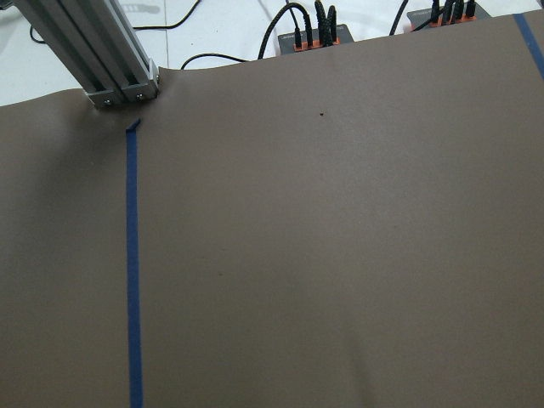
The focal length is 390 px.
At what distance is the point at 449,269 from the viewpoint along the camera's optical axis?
313mm

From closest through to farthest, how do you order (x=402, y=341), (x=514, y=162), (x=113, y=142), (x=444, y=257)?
(x=402, y=341) < (x=444, y=257) < (x=514, y=162) < (x=113, y=142)

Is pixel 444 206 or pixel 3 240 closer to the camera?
pixel 444 206

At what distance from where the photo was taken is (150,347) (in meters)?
0.309

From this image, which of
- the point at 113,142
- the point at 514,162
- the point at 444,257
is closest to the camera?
the point at 444,257

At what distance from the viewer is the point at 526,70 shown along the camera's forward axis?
0.374m

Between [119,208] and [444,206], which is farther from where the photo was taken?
[119,208]

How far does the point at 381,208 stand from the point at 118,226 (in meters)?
0.231

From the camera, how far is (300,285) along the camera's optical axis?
12.52 inches

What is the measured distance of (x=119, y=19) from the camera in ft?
1.058

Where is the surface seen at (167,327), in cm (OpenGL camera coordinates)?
(-8.4, -10.0, -31.4)

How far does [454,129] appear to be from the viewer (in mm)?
358

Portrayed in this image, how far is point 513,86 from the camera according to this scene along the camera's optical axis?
1.212 ft

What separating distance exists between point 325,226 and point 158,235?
0.145 metres

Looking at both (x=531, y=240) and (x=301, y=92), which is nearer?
(x=531, y=240)

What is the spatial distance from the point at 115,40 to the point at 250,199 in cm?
17.5

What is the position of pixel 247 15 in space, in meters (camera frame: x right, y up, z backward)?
(-0.037, 0.273, -0.574)

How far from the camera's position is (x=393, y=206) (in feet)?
1.103

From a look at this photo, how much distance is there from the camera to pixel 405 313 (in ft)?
0.995

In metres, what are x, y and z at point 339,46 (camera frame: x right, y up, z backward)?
(0.068, 0.161, -0.404)

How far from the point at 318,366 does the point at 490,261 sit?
0.160 meters

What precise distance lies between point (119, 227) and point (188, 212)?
0.206 ft

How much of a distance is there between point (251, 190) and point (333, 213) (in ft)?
0.249
